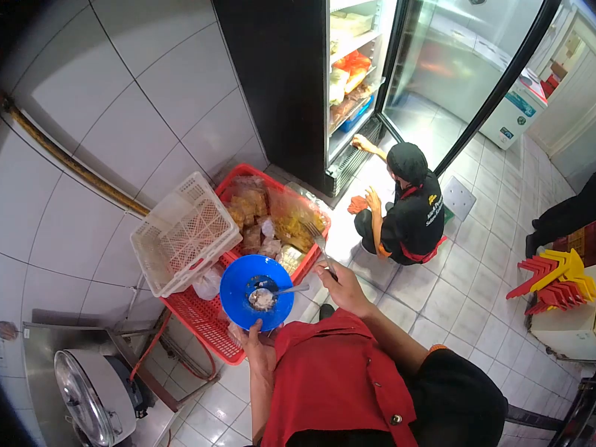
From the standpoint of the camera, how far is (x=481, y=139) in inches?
67.47

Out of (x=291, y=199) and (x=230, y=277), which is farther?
(x=291, y=199)

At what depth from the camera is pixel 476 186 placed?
5.080 feet

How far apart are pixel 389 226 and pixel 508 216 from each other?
4.950 ft

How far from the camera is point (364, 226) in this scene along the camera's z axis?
120.4 centimetres

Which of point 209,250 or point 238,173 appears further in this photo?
point 238,173

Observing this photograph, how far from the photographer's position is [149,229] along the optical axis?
3.146 feet

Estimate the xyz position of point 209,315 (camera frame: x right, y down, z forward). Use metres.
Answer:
(-0.533, 0.533, 1.209)

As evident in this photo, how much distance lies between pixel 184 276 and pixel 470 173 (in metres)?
2.203

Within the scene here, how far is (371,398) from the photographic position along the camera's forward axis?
20.9 centimetres

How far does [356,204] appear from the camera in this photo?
1549mm

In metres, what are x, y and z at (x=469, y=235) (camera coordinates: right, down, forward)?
(1.337, 0.085, 1.432)

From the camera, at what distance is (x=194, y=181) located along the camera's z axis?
99.0 centimetres

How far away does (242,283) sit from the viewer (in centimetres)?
50.6

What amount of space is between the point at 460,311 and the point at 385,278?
655mm

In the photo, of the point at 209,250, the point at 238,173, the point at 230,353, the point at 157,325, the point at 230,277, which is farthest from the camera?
the point at 157,325

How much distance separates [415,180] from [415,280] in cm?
81.4

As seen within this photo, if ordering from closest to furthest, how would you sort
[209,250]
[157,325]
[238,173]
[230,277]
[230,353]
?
1. [230,277]
2. [209,250]
3. [230,353]
4. [238,173]
5. [157,325]

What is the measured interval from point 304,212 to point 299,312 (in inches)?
27.37

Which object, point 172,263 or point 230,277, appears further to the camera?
point 172,263

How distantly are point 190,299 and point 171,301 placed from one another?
5.00 inches

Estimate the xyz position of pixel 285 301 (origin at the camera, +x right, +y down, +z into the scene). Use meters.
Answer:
(-0.030, 0.173, 0.490)

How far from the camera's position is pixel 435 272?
1.367 m
